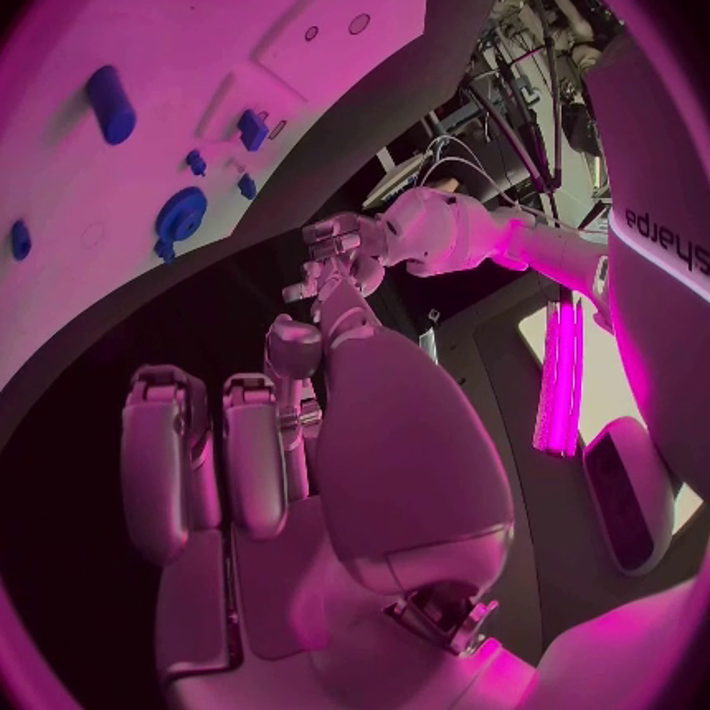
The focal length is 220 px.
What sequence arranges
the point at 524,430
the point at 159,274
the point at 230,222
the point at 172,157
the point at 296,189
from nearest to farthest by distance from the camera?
the point at 172,157 → the point at 159,274 → the point at 230,222 → the point at 296,189 → the point at 524,430

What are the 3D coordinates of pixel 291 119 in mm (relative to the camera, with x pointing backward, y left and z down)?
(-189, 67, -210)

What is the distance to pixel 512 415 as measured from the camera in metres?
1.582

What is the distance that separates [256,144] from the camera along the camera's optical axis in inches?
5.79

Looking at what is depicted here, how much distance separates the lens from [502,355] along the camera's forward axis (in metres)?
2.048

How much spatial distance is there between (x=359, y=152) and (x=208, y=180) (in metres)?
0.415

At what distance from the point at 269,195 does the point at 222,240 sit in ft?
0.354

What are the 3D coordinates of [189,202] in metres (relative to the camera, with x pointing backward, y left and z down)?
(-0.163, 0.162, -0.123)

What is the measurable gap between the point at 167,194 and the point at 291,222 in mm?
513

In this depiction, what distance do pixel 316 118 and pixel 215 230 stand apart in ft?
0.637

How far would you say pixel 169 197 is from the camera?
146mm

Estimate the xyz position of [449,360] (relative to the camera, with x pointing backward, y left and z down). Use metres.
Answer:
(-2.603, -1.166, 0.051)

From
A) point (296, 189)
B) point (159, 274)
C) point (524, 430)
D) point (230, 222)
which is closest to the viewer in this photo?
point (159, 274)

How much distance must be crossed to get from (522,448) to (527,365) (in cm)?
72.5

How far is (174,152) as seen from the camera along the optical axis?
11.2cm

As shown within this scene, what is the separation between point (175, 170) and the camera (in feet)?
0.423

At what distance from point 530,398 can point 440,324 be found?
190.7 centimetres

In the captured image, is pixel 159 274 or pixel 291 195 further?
pixel 291 195

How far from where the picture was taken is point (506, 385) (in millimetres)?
1808

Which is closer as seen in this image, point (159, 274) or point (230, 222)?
point (159, 274)

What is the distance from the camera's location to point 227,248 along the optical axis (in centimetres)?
39.0

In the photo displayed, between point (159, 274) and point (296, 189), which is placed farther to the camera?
point (296, 189)

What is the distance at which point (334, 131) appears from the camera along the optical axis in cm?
29.2
